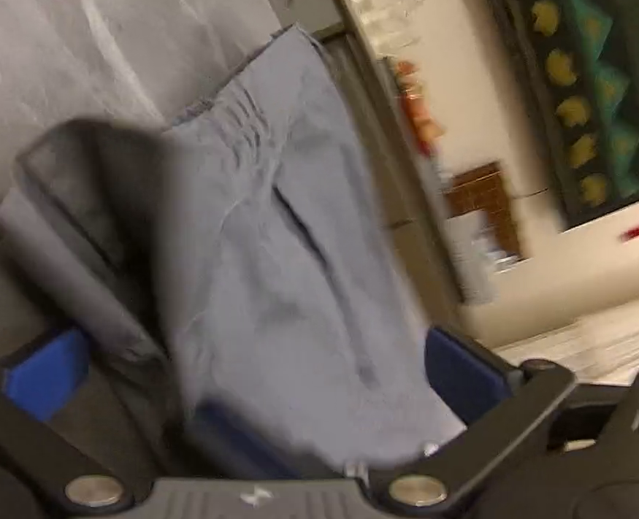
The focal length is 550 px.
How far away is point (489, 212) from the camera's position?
1.966m

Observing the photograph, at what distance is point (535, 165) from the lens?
1879mm

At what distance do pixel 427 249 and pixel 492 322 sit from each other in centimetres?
78.6

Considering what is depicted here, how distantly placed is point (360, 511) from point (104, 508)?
0.102 feet

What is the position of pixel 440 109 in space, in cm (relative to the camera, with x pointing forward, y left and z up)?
(180.9, -42.5, 50.7)

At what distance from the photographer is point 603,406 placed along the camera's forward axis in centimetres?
8.5

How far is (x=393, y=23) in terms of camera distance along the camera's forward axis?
144.0 centimetres

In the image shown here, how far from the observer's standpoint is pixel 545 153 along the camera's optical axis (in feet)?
5.881

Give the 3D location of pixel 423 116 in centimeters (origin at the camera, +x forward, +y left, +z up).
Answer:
(161.3, -32.2, 42.8)

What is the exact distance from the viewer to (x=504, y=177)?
6.242 feet

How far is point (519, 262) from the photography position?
211.3cm

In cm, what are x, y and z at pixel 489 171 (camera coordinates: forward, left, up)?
(190.8, -62.1, 30.6)

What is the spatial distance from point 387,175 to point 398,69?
384 millimetres

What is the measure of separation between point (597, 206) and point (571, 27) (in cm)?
66.6

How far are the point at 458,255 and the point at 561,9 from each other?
0.856 m

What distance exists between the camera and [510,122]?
1.802 metres

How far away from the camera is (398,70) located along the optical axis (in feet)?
5.516

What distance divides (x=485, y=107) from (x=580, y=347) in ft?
3.288
